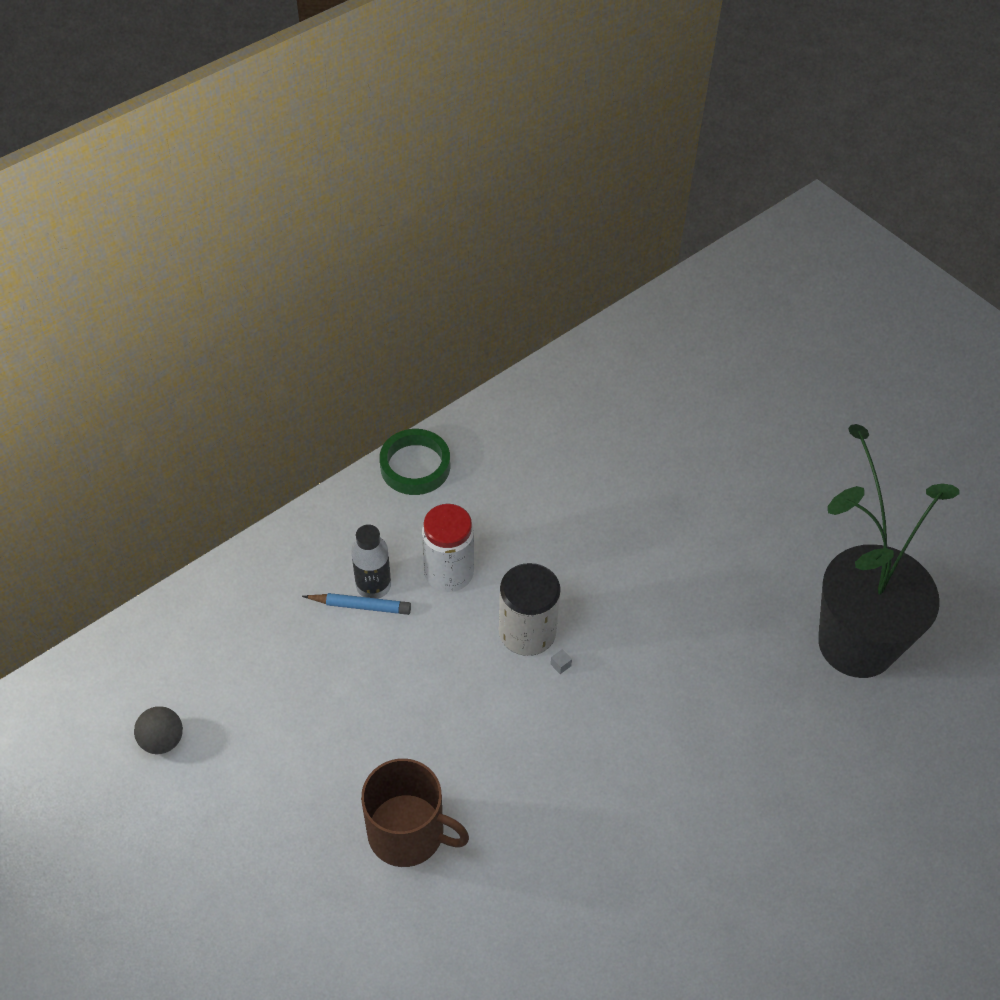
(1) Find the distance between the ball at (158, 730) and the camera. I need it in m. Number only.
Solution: 1.58
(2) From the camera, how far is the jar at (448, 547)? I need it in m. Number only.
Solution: 1.68
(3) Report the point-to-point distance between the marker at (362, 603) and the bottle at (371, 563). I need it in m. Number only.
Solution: 0.07
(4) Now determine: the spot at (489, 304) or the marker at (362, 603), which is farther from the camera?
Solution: spot at (489, 304)
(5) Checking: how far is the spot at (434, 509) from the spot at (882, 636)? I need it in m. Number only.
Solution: 0.56
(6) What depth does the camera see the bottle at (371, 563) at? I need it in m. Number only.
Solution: 1.69
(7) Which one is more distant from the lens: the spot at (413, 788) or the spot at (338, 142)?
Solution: spot at (338, 142)
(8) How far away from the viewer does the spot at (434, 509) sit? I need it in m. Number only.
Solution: 1.69
